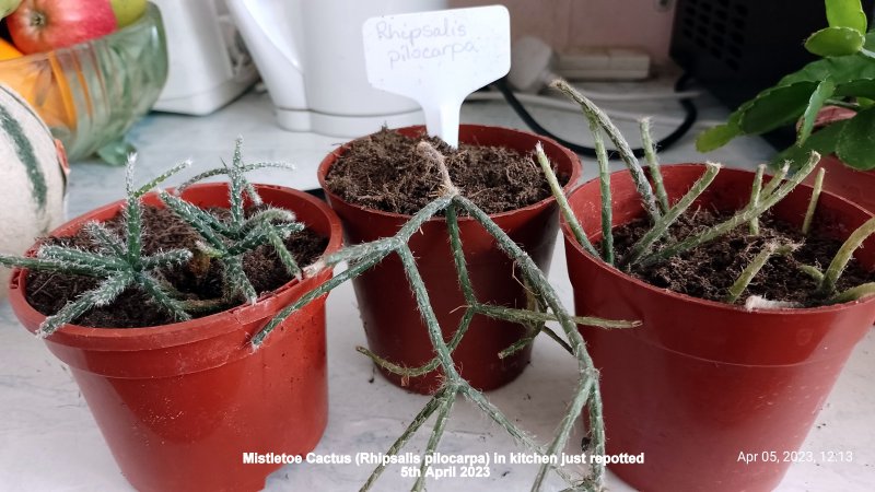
How far does the camera sit from the black electrical cable? In inches, please. Answer in JSON.
Answer:
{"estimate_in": 21.2}
What's the length of the vector from the thin trailing stem near (738,215) to the mistletoe cactus plant near (238,226)? In inches, please. Answer in JSON.
Answer:
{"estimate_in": 6.3}
What's the range from the camera to the mistletoe cactus plant near (238,226)? In inches, please. Answer in JSON.
Answer:
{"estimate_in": 12.1}
